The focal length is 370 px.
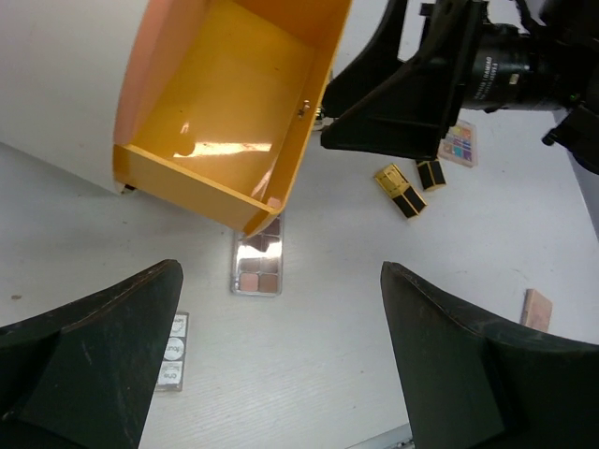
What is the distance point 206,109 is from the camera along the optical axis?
0.978 ft

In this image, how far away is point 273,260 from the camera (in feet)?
1.310

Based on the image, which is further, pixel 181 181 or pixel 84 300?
pixel 181 181

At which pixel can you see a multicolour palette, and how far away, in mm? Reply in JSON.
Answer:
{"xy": [458, 141], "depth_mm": 559}

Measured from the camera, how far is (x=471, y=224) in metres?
0.532

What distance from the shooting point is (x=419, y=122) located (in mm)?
249

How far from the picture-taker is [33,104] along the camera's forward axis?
0.190 meters

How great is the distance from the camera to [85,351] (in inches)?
3.31

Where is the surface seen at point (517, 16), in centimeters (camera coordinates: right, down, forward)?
(44.7, -42.2, 72.3)

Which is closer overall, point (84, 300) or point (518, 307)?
point (84, 300)

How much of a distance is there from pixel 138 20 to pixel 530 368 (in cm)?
19.2

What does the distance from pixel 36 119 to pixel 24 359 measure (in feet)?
0.597

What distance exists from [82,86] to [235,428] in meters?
0.314

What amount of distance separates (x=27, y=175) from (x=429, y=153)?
0.344m

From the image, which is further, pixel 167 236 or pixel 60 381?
pixel 167 236

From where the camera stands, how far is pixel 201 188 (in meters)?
0.214

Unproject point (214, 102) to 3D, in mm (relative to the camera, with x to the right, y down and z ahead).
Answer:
(-64, -104, 302)

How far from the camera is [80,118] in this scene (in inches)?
7.53
